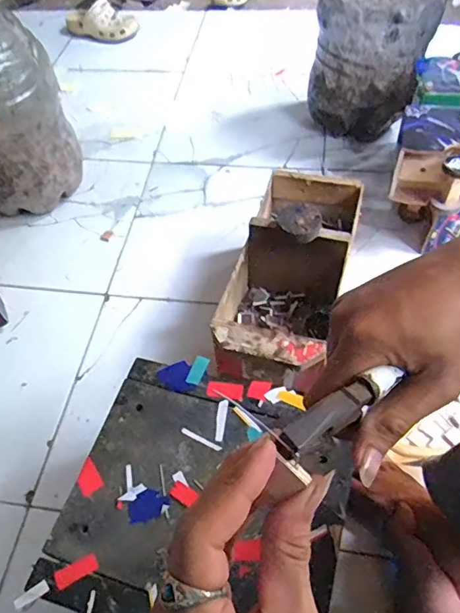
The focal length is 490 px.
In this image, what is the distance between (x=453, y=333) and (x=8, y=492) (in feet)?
2.222

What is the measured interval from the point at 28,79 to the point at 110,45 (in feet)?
2.144

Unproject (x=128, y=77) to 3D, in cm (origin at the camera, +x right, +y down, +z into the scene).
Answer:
(-28.0, -62.4, 136.1)

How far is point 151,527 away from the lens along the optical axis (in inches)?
18.71

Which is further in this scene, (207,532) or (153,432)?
(153,432)

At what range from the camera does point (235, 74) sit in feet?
4.469

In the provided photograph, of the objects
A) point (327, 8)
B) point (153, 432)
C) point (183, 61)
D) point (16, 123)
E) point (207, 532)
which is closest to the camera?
point (207, 532)

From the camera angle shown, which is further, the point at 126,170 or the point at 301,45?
the point at 301,45

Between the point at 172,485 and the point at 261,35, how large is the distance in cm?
140.0

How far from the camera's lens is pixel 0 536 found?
2.169 feet

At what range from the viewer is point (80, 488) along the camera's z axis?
1.651ft

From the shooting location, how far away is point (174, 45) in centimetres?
144.1

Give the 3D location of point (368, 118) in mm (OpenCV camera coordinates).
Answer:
(304, -411, 1099)

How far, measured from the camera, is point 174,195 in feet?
3.568

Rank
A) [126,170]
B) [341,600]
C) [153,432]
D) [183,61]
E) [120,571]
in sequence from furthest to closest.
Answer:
[183,61] > [126,170] > [341,600] > [153,432] > [120,571]

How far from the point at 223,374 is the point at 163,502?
300 mm

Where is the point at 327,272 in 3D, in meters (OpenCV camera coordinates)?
(0.149, -0.051, 0.759)

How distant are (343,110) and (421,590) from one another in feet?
3.074

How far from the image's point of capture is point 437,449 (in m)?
0.712

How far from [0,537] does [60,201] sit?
689 mm

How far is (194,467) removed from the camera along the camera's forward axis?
514 millimetres

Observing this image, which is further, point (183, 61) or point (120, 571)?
point (183, 61)

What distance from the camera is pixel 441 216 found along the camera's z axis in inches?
35.05
